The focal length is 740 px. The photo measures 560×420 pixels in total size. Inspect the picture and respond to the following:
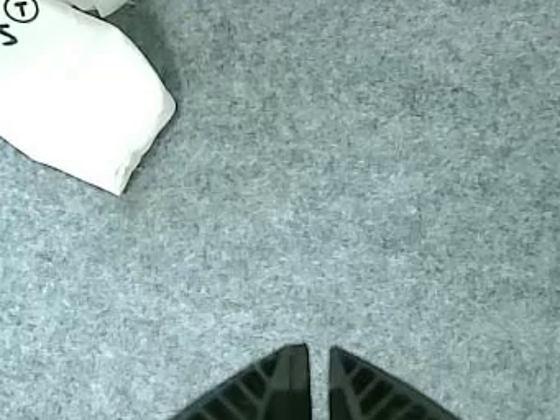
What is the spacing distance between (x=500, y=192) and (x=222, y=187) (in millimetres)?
112

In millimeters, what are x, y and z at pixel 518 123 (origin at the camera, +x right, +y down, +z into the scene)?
(87, -32, 266)

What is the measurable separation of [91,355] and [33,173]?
3.35 inches

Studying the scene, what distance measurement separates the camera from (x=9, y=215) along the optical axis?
345 mm

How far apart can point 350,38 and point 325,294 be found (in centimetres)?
10.1

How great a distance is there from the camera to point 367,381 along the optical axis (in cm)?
12.5

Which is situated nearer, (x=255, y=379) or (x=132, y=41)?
(x=255, y=379)

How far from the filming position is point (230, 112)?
1.014 feet

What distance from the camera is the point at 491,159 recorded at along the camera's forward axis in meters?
0.268

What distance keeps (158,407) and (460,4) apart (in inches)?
7.92

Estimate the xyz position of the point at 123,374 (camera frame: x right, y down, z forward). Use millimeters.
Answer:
(-65, 70, 318)

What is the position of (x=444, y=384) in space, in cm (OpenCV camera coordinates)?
(6.1, 6.5, 26.8)

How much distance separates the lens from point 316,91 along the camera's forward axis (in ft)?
0.972

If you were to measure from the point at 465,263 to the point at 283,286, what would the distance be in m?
0.073

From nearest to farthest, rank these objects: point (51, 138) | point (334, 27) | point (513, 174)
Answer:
point (513, 174), point (334, 27), point (51, 138)

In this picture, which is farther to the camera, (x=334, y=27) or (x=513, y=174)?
(x=334, y=27)

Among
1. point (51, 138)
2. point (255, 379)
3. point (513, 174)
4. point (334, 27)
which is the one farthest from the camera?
point (51, 138)

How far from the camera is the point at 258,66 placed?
0.306 m

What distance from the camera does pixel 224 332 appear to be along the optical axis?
30.3 cm

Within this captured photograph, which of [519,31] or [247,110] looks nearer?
[519,31]

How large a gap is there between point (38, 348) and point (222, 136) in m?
0.124

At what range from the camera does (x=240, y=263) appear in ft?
0.993

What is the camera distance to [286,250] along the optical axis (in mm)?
296
